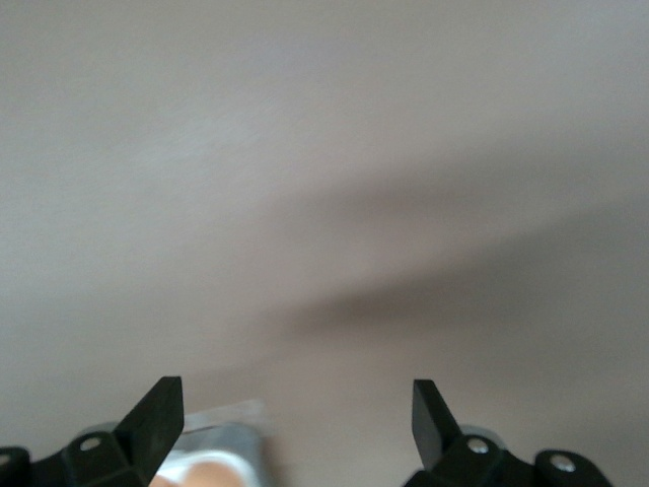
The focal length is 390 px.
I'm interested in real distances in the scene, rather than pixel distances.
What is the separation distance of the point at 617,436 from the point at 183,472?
29.5cm

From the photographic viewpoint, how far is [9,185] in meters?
0.25

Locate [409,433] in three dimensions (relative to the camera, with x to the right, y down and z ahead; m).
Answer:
(0.058, 0.134, 0.277)

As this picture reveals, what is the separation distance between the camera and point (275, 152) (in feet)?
0.79

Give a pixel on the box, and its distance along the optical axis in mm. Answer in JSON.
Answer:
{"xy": [218, 455], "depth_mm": 248}

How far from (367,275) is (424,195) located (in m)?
0.06

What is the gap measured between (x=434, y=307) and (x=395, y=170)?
93 millimetres

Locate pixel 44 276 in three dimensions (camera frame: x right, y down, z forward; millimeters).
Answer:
(-190, 21, 262)

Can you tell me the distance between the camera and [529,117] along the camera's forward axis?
0.23 metres

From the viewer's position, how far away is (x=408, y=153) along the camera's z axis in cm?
23.8

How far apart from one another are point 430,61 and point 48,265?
276mm

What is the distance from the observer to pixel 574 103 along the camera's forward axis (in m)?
0.23

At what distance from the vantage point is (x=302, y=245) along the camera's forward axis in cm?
25.1

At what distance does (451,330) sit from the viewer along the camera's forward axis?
26.0cm

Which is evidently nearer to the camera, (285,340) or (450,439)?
(450,439)

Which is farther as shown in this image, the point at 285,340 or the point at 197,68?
the point at 285,340

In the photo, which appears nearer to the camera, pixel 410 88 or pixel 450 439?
pixel 450 439

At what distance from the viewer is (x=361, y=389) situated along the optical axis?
0.889 feet
